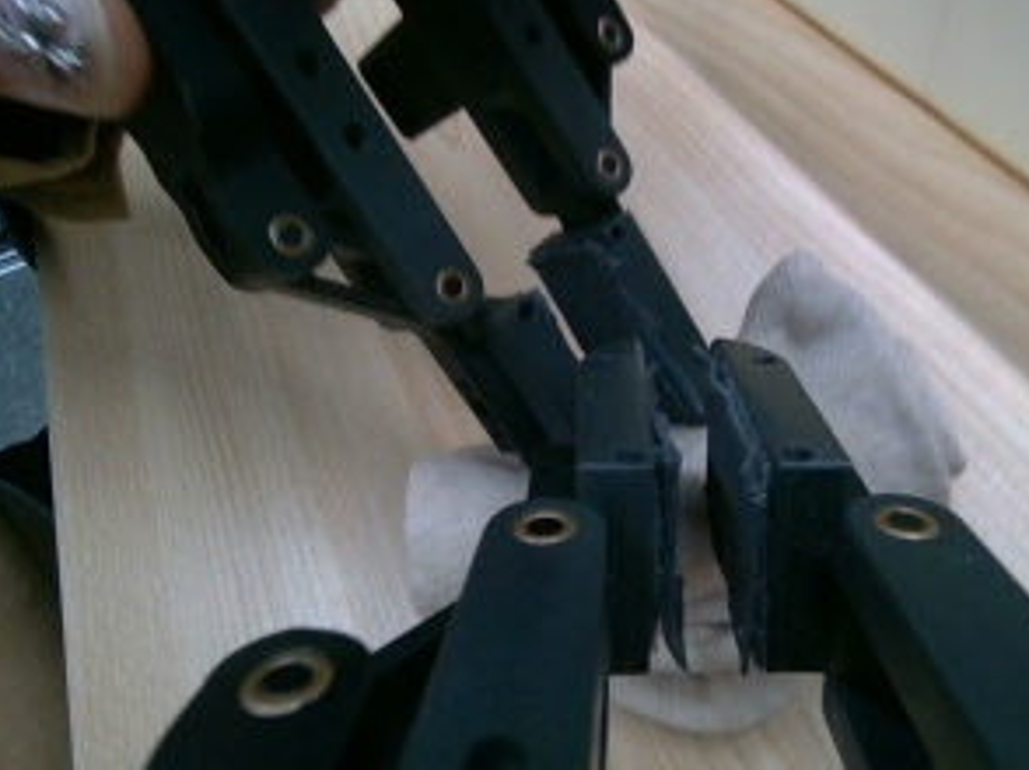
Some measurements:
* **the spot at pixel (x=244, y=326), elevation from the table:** 0.00 meters
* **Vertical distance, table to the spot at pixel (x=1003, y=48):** 0.03 meters
